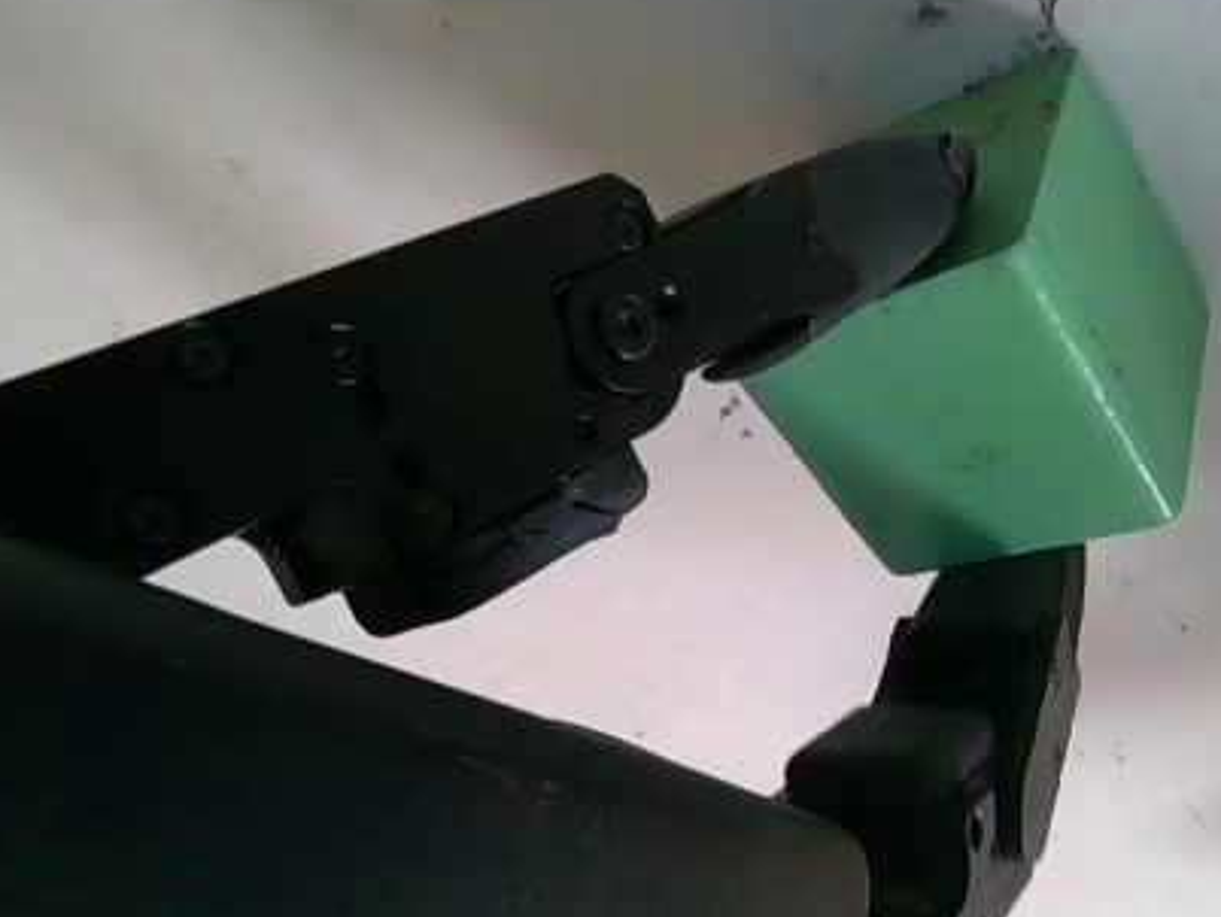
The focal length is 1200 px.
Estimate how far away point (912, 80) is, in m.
0.175
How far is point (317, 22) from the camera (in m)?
0.198
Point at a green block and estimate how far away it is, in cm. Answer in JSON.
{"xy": [997, 414], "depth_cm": 15.9}
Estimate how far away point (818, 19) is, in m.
0.172
